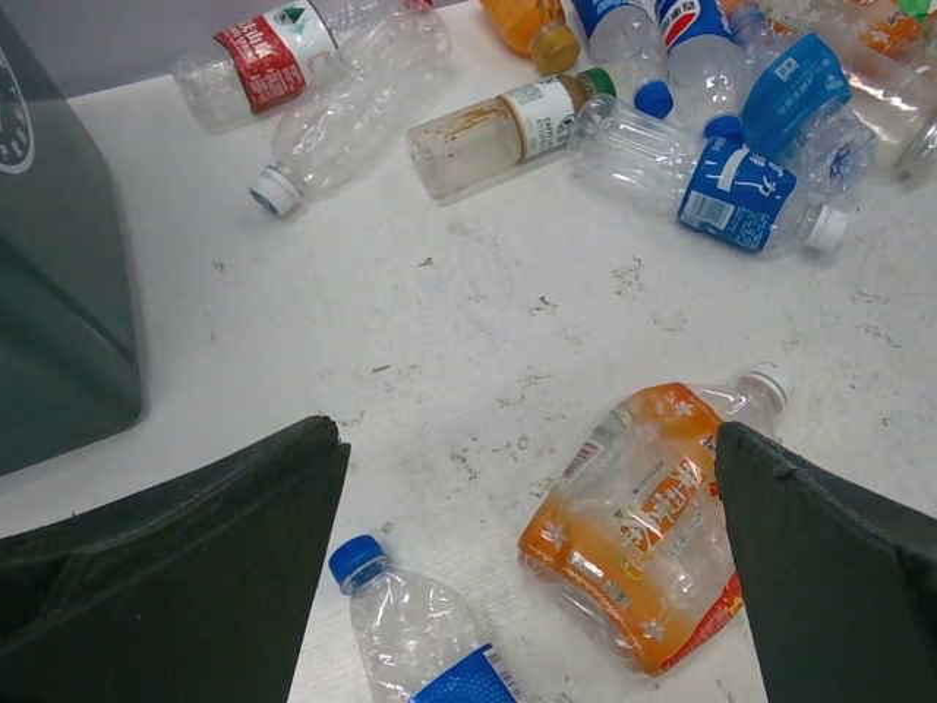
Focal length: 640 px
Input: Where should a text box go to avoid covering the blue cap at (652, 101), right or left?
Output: left
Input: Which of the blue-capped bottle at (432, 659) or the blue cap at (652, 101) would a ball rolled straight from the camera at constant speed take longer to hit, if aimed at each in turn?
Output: the blue cap
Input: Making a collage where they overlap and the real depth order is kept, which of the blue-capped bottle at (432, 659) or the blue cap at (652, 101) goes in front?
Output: the blue-capped bottle
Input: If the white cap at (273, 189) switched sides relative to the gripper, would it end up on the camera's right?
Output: yes
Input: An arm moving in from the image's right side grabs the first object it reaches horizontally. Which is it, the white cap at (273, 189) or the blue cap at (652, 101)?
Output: the blue cap
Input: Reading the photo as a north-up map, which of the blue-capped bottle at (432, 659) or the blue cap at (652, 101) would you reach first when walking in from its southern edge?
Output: the blue-capped bottle
